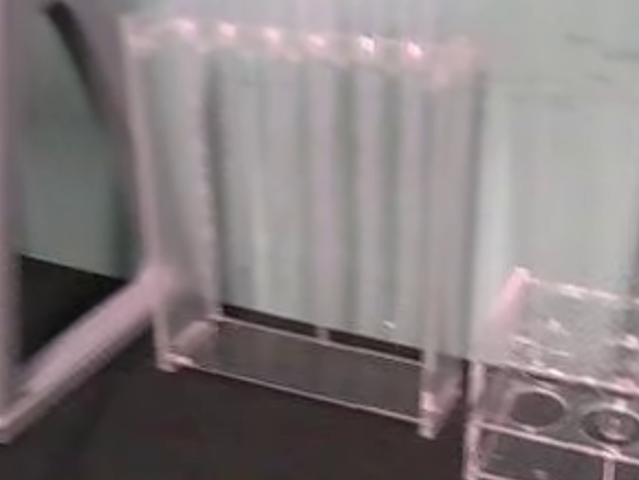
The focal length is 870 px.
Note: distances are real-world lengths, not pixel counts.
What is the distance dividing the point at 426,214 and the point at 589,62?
0.118m

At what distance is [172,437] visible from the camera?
1.391 feet

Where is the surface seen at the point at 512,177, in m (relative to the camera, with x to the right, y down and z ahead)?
(0.096, -0.031, 0.425)

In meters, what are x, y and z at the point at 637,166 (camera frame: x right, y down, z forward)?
(0.149, -0.035, 0.392)

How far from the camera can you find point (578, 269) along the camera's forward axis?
42.8cm

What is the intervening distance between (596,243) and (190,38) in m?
0.217

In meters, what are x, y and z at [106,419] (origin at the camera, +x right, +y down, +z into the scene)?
(-0.102, 0.088, 0.437)

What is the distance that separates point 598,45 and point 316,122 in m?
0.149

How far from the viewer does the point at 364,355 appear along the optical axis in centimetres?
47.5

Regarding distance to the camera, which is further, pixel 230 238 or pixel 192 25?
pixel 230 238

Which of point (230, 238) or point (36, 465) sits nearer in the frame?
point (36, 465)

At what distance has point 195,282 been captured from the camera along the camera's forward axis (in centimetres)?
48.8

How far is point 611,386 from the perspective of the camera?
1.372 ft

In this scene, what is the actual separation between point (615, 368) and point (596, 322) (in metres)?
0.025

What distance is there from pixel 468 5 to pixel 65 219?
12.16 inches

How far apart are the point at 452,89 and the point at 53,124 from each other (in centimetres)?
28.6

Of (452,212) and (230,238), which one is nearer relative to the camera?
(452,212)

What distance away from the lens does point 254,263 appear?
0.516 meters

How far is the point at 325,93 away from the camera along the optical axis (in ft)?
1.449

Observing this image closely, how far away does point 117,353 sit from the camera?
49.0cm

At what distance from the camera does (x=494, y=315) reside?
405 millimetres
